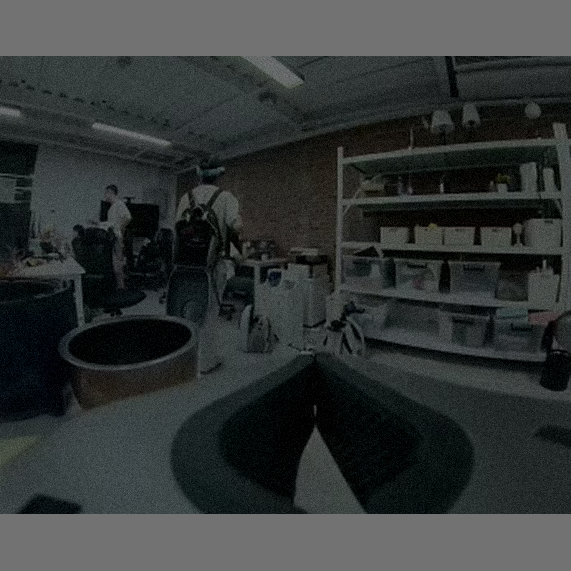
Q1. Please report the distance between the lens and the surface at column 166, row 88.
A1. I'd estimate 2.37 metres.

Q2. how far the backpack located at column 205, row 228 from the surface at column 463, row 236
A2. Approximately 1.96 metres.

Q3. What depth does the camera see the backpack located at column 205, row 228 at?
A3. Around 1.65 metres.

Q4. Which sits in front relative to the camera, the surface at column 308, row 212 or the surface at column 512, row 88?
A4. The surface at column 512, row 88 is closer to the camera.

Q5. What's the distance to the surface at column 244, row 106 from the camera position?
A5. 2.85 metres.

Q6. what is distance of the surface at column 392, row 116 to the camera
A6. Depth: 2.30 metres.

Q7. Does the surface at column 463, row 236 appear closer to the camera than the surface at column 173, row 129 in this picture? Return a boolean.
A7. true

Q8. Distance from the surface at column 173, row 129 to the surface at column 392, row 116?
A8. My estimate is 3.46 metres.

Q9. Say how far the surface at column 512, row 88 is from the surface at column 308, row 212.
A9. Just about 2.81 metres.

